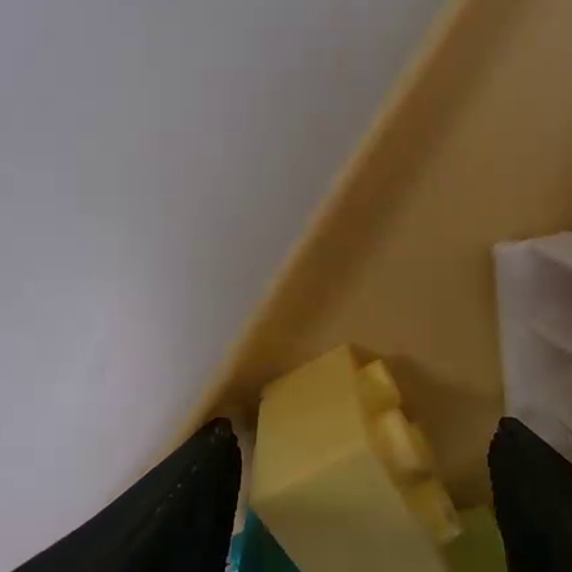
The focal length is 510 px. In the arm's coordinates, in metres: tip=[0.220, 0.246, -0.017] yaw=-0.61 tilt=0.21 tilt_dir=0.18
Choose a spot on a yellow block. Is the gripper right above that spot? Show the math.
Yellow block: pixel (350, 496)
Where the gripper would land: (361, 447)
Offset right in the picture ≈ -0.005 m
Offset up in the picture ≈ 0.007 m (measured parallel to the ground, though from here the point appears below the landing spot)
Picture right, in the arm's axes = (cos(yaw), sin(yaw)) = (cos(-0.61), sin(-0.61)) = (0.820, -0.573)
Picture up, in the arm's axes = (-sin(yaw), cos(yaw)) = (0.573, 0.820)
Move = offset right × picture right + offset up × picture up = -0.005 × (0.820, -0.573) + 0.007 × (0.573, 0.820) = (0.000, 0.009) m
Target = tip + move = (0.220, 0.246) + (0.000, 0.009) = (0.220, 0.255) m
Distance to move = √(0.000² + 0.009²) = 0.009 m
Lined up (within 0.02 m)? 0.009 < 0.02, so yes
